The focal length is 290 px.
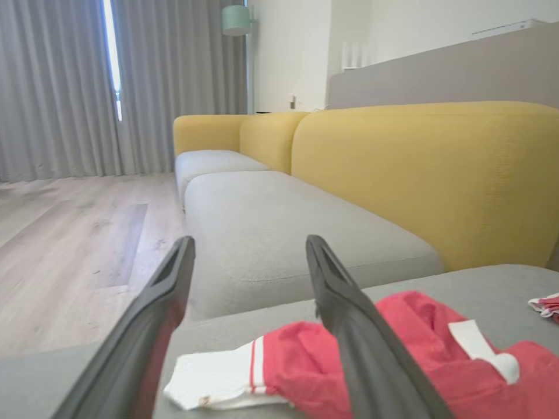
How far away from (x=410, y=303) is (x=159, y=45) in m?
3.66

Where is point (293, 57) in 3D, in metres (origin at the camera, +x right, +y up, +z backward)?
(0.103, 1.172, -2.250)

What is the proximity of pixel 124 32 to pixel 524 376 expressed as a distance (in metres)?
3.82

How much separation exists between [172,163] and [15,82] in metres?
1.78

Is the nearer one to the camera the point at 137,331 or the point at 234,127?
the point at 137,331

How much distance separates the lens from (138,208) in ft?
6.67

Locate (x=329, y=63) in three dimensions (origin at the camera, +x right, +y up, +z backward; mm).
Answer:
(308, 904, -1824)

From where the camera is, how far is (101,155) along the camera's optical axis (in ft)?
10.16

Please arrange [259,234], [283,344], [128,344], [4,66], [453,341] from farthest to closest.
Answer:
1. [4,66]
2. [259,234]
3. [283,344]
4. [453,341]
5. [128,344]

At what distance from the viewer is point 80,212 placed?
188.8cm

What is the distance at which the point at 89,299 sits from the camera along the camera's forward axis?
3.165 feet

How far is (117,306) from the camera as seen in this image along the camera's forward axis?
3.059 ft

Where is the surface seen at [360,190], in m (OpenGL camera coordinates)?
(0.294, 0.068, -1.077)

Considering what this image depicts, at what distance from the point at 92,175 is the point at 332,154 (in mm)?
3040

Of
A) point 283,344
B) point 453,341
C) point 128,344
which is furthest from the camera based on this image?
point 283,344

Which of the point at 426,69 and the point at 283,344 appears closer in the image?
the point at 283,344

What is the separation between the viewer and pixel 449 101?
1097 millimetres

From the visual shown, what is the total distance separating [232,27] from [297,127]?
1882 millimetres

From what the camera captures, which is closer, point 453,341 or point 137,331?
point 137,331

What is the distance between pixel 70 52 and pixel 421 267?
3.71m

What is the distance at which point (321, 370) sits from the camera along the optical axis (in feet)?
0.87

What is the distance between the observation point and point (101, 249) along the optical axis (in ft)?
4.44

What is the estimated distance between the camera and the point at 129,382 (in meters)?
0.06
